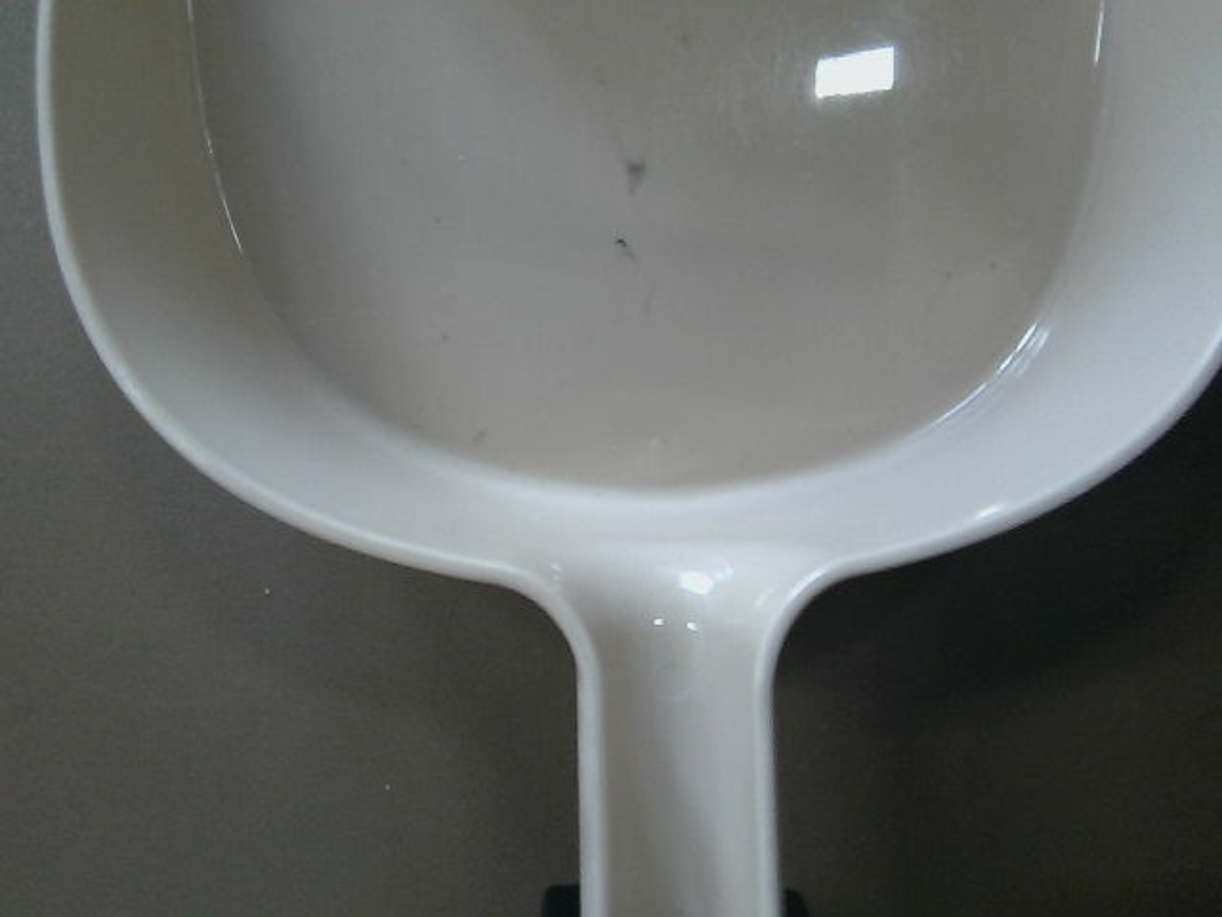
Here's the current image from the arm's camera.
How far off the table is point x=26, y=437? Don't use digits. Zero centimetres.
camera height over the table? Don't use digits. Twenty centimetres.
